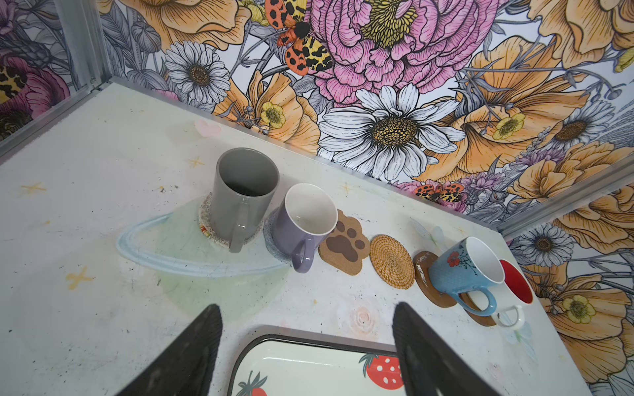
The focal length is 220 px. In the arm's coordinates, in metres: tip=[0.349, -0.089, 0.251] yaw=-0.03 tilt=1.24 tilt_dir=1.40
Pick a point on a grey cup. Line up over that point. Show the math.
Grey cup: at (240, 195)
Where the gripper would land: (223, 379)
Error right in the image ≈ -0.035 m (measured parallel to the ground, though from here the point appears right of the landing spot)
Error up in the image ≈ 0.148 m
Image right, in the arm's axes = (cos(yaw), sin(yaw)) = (cos(-0.03), sin(-0.03)) = (1.000, -0.030)
Image up, in the arm's axes = (-sin(yaw), cos(yaw)) = (0.030, 1.000)
Move = error right × image right + error up × image up = -0.035 × (1.000, -0.030) + 0.148 × (0.030, 1.000) = (-0.031, 0.149) m
Goal = tip + move = (0.349, -0.089) + (-0.031, 0.149) = (0.318, 0.060) m
Length of the move = √((-0.031)² + 0.149²) = 0.152 m
Lined up before the move (within 0.02 m)? 0.152 ≥ 0.02, so no
